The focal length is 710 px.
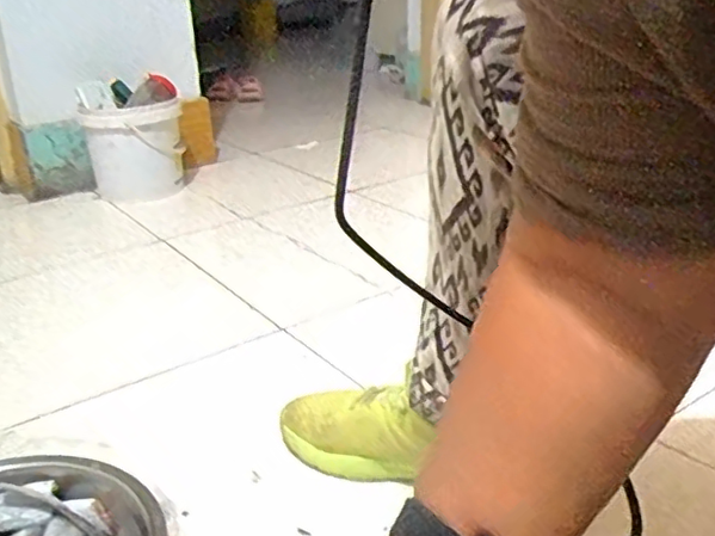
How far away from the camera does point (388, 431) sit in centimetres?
62.0

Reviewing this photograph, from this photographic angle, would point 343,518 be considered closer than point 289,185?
Yes

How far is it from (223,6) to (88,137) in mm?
1230

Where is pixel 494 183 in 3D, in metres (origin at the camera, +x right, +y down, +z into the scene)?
(0.079, -0.049, 0.414)

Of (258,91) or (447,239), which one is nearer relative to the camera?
(447,239)

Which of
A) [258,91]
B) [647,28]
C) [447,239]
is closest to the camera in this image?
[647,28]

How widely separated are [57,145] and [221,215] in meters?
0.419

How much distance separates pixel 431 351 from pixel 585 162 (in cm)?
30.8

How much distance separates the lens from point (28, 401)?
79.8 centimetres

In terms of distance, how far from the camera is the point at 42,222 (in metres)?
1.334

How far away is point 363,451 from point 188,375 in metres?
0.284

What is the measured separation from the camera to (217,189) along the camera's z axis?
60.15 inches

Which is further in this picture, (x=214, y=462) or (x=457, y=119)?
(x=214, y=462)

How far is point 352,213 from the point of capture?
1348mm

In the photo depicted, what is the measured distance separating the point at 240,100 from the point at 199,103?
72.8cm

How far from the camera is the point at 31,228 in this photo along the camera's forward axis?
1.306 meters

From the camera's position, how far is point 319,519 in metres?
0.608

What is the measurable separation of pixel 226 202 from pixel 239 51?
1.365m

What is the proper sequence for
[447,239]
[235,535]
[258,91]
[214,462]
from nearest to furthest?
1. [447,239]
2. [235,535]
3. [214,462]
4. [258,91]

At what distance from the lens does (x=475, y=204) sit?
424 millimetres

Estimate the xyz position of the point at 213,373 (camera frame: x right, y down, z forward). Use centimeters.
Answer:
(-17.0, 12.3, 83.6)

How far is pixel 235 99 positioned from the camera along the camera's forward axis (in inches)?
94.49

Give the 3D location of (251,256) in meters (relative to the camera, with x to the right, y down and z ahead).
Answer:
(-0.184, -0.021, 1.227)
